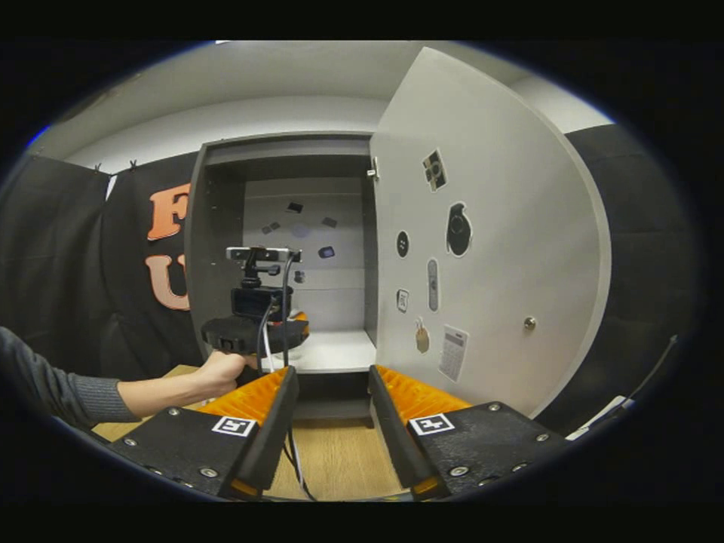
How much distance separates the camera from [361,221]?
2.586ft

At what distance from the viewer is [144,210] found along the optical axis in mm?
753

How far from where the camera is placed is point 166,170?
78.5 centimetres

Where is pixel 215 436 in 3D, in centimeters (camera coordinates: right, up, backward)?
(-4.9, -6.6, -5.3)

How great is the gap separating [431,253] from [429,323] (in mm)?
79

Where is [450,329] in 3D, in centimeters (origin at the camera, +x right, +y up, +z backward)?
(7.7, -5.5, -19.0)

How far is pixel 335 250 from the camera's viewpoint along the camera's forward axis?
0.79 metres

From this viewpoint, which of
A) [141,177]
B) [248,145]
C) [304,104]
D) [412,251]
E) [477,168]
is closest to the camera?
[477,168]

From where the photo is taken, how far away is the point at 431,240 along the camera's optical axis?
0.23 metres

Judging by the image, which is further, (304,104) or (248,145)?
(304,104)

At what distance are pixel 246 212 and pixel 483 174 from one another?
75.6 cm

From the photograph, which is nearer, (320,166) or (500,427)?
(500,427)

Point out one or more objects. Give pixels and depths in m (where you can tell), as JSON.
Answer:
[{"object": "wooden table", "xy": [337, 461]}, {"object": "cabinet", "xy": [208, 225], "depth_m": 0.459}, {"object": "small knob", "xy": [528, 323], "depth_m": 0.104}, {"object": "door", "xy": [502, 249], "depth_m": 0.128}, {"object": "shelf", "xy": [337, 351], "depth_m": 0.617}]

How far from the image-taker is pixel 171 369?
2.708 ft

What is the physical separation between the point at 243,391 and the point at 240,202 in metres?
0.72

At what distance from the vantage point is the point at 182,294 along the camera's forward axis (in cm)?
84.0

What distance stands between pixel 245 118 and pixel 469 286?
1.57m

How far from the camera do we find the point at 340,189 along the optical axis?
0.76 m
